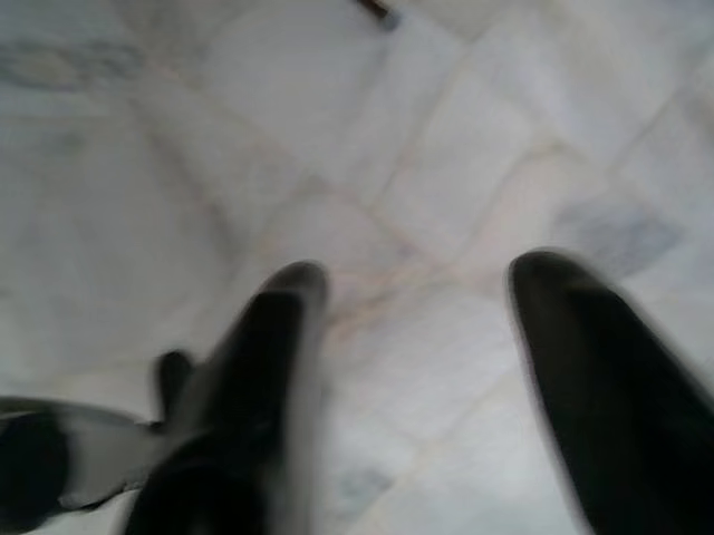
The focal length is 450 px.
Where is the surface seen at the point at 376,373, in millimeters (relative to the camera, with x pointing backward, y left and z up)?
(-659, -28, -163)

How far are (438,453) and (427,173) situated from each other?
41.0 centimetres

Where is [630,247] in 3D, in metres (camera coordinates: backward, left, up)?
(-0.659, -0.400, 0.020)

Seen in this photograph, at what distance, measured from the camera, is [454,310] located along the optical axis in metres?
0.658

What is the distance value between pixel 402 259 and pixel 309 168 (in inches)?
7.43

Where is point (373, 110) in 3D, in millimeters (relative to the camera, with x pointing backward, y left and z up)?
(-662, -23, 221)

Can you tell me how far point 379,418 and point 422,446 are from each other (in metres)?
0.075

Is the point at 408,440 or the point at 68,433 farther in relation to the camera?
the point at 408,440

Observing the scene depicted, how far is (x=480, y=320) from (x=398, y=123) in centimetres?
31.2

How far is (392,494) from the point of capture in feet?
2.172

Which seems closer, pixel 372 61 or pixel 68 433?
pixel 68 433

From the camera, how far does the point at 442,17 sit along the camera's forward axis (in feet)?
2.176

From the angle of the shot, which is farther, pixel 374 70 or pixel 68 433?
pixel 374 70

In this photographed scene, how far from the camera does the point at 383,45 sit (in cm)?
66.3

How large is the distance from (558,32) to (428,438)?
0.626m

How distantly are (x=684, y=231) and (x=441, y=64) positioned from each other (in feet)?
1.419

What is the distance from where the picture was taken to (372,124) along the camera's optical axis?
0.662 metres

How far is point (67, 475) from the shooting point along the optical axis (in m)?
0.333

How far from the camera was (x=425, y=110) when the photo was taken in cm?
66.1

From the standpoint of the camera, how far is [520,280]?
0.313 feet

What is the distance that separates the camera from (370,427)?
66.0 centimetres
